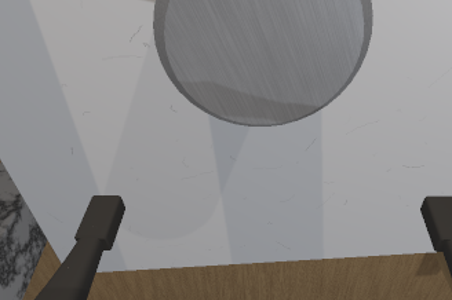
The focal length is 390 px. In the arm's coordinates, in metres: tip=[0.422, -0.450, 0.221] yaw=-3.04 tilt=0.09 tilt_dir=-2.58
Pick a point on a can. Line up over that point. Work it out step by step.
Can: at (261, 6)
Where the gripper would land: (252, 26)
Offset right in the picture: about 0.000 m
Offset up in the picture: about 0.052 m
Picture right, in the arm's axes = (cos(yaw), sin(yaw)) = (cos(-3.04), sin(-3.04)) = (-0.995, -0.101)
Picture up, in the arm's axes = (-sin(yaw), cos(yaw)) = (0.101, -0.995)
Move = offset right * picture right + offset up * picture up = 0.000 * (-0.995, -0.101) + 0.052 * (0.101, -0.995) = (0.005, -0.052) m
Target = tip + move = (0.422, -0.450) + (0.005, -0.052) = (0.427, -0.502) m
Length of the move = sqrt(0.005^2 + (-0.052)^2) = 0.052 m
Lined up before the move (within 0.02 m)? 0.052 >= 0.02, so no
